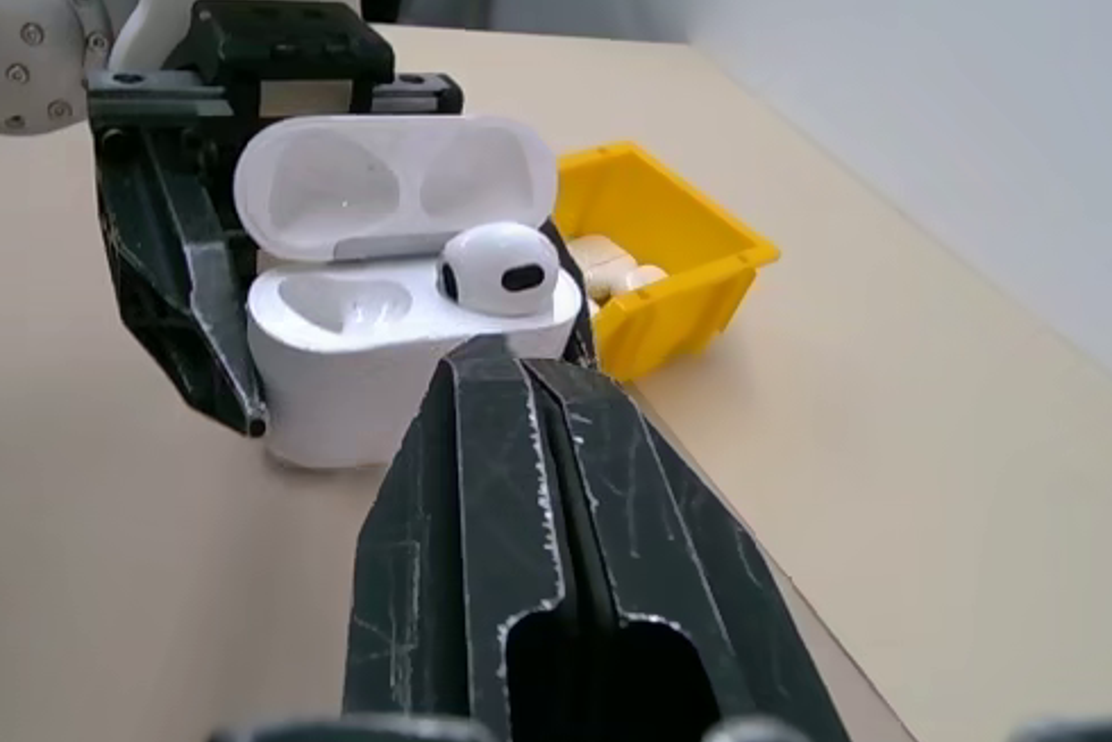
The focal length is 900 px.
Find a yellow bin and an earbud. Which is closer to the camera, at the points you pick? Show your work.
Yellow bin: at (618, 196), depth ≈ 55.2 cm
Earbud: at (498, 266), depth ≈ 13.9 cm
Comparison: 13.9 < 55.2
Closer to the camera: earbud
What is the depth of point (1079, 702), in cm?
38.8
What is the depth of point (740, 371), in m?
0.511
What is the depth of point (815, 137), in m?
0.825
